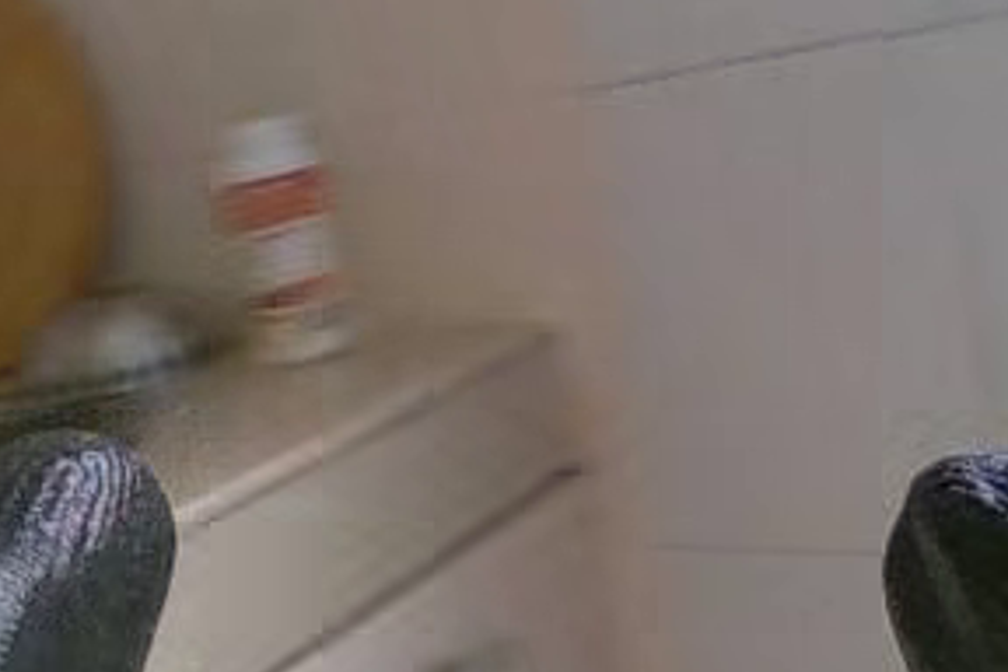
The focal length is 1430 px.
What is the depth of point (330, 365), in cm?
76.7
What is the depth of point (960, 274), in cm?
61.4
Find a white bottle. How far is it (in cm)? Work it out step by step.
Position in the image: (274, 187)
Edge pixels: (258, 121), (305, 358)
Span in the image = sqrt((305 - 258)**2 + (358 - 121)**2) = 242 px
Physical span ~ 13.0 cm
Depth = focal length * physical span / span in the image = 1430 * 13.0 / 242 = 76.8 cm
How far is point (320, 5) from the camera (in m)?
0.795
